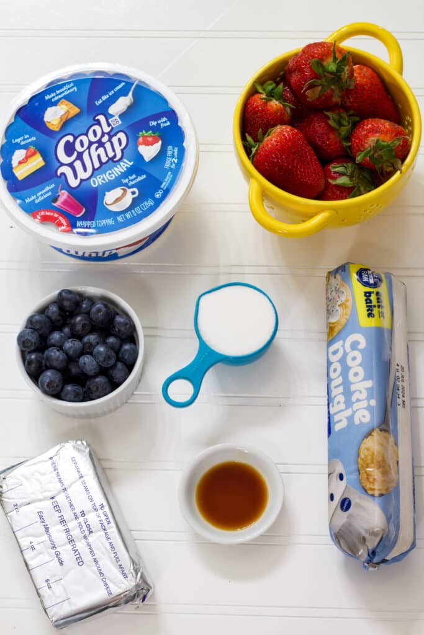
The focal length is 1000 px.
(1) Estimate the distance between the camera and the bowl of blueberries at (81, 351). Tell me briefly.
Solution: Depth: 669 mm.
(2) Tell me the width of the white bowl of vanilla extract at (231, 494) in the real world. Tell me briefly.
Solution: roughly 72 mm
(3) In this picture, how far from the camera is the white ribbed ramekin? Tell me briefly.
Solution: Roughly 668 mm from the viewpoint.
